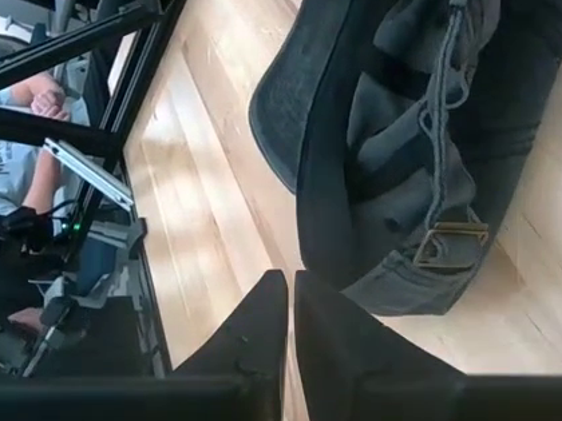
Input: Estimate depth: the point at x=402, y=344.
Output: roughly 6.9 cm
Input: The point at x=105, y=278 is how far from the camera?
Output: roughly 213.9 cm
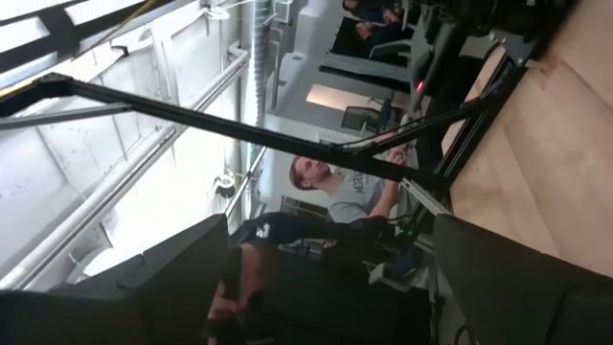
Input: Estimate depth: the point at x=238, y=31.
Output: roughly 477.4 cm
Input: The point at x=174, y=51 is how far from the camera?
Output: roughly 339.6 cm
